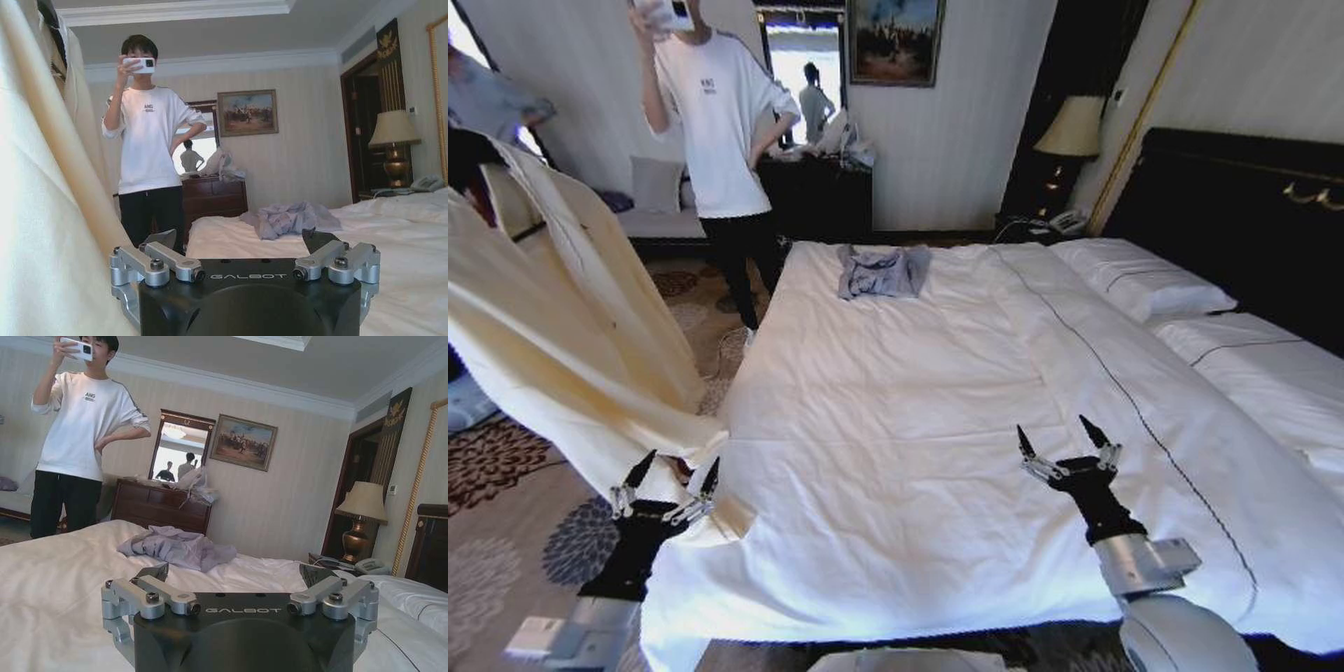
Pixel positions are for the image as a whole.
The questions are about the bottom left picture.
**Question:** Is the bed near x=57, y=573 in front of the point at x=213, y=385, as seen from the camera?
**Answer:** Yes

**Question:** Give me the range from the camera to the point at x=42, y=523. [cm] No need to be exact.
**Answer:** Depth: 158 centimeters.

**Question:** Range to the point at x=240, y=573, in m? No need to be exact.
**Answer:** It's about 1.30 meters away.

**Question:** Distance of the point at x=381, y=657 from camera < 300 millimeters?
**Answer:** No

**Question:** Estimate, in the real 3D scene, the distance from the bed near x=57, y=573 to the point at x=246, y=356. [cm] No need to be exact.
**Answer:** Roughly 297 centimeters.

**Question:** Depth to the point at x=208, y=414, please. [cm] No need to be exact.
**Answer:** Somewhere near 365 centimeters.

